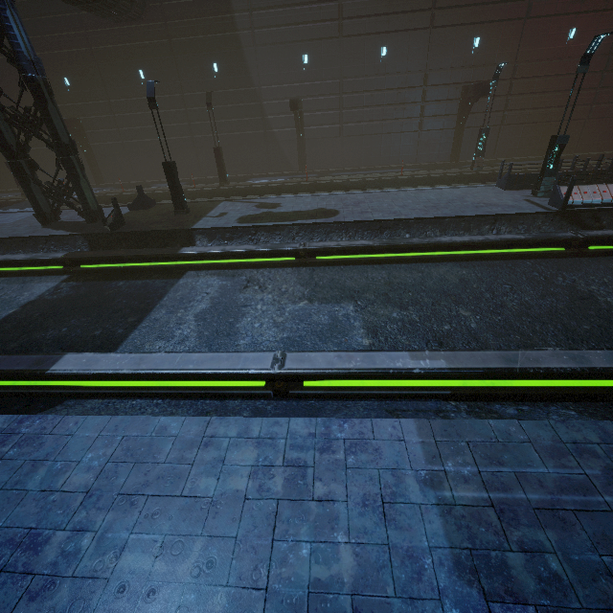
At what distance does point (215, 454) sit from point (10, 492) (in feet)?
8.78

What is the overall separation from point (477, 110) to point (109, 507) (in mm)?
29509

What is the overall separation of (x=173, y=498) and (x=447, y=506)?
10.9ft

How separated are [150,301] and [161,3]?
23288 mm

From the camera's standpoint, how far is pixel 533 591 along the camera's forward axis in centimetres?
289

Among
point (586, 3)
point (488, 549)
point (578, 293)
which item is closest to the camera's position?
point (488, 549)

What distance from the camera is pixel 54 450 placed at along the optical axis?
4531 millimetres

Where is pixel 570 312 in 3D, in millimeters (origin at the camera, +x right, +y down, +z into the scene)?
(7183, 169, 8344)

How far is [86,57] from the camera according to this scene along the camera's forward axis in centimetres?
2250

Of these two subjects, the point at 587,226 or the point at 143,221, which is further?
the point at 143,221

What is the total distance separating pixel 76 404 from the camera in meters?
6.58

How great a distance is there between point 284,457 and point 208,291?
7.77m

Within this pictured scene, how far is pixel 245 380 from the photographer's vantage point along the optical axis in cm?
665

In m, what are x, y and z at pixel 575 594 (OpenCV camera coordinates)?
(2.51, 2.69, 2.86)

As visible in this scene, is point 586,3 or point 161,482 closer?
point 161,482

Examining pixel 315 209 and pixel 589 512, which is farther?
pixel 315 209

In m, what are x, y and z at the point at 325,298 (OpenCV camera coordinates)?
(0.60, -0.26, 9.87)

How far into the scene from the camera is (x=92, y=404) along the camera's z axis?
6551mm

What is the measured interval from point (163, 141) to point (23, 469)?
1074 inches

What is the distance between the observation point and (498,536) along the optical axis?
328 centimetres

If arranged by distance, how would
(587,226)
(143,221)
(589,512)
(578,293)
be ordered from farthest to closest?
1. (143,221)
2. (587,226)
3. (578,293)
4. (589,512)

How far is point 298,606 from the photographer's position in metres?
2.91

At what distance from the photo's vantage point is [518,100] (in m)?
22.2
